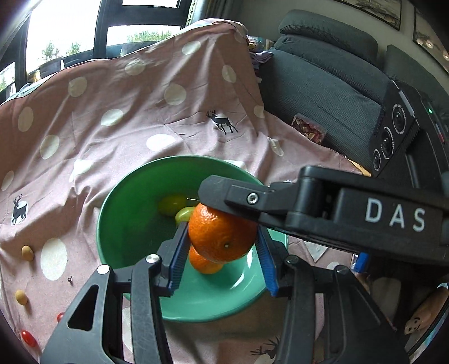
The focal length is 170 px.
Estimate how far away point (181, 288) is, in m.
0.171
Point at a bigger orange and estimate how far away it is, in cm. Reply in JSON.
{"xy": [222, 235], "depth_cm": 9.2}
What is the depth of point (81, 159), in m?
0.264
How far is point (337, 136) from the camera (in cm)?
48.9
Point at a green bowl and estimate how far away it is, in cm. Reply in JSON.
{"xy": [126, 224], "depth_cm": 19.1}
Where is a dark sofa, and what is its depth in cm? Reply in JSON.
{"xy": [323, 84], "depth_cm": 51.7}
